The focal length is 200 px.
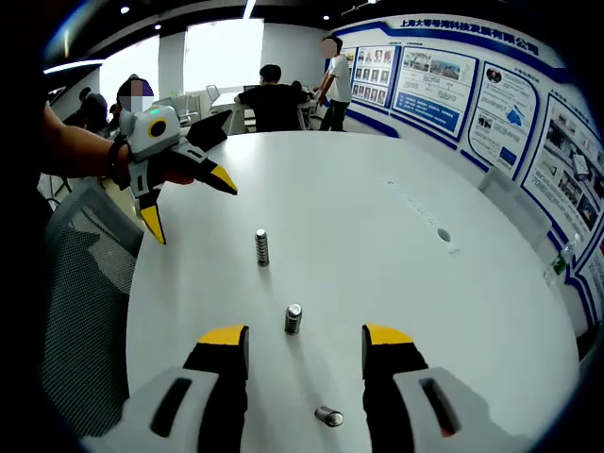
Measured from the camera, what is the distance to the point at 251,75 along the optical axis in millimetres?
3036

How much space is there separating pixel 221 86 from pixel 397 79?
129.93 inches

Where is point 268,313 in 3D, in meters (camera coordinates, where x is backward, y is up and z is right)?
(-0.220, -0.095, -0.044)

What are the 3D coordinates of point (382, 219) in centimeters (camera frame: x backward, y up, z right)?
(-37.5, 2.7, 15.2)

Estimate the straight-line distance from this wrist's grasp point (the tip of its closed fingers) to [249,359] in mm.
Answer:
110

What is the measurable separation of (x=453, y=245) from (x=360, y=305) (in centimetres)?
27.4

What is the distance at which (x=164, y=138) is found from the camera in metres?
0.18

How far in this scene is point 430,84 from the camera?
145.7 centimetres

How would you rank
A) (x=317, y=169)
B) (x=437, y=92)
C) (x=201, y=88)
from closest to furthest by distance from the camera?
(x=317, y=169), (x=437, y=92), (x=201, y=88)

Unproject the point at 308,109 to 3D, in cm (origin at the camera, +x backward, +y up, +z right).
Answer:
(-202.6, 146.4, 2.7)

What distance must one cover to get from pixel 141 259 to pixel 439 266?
1.686ft

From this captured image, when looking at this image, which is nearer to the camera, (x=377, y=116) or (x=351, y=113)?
(x=377, y=116)

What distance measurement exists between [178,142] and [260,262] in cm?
21.0

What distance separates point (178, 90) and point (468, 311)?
490.0 cm

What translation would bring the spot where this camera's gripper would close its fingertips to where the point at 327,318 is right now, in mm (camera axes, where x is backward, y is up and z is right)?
(-97, -40, 21)

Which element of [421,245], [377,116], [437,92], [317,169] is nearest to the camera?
[421,245]

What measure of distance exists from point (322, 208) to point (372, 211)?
0.343ft

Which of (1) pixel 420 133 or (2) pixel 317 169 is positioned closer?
(2) pixel 317 169

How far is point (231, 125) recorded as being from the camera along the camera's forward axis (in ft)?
5.94

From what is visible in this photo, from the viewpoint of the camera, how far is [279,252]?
291 millimetres

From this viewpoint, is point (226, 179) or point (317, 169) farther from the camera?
point (317, 169)

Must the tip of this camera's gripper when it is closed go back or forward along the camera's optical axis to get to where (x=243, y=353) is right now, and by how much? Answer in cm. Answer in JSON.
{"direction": "back", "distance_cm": 4.5}

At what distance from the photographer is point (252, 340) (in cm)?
19.3

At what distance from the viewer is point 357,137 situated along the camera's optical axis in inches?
31.93

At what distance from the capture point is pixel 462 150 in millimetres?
1440

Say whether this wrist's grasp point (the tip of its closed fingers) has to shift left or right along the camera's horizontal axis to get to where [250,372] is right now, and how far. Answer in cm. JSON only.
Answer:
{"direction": "left", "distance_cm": 6.2}

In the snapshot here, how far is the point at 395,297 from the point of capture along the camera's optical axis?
9.78 inches
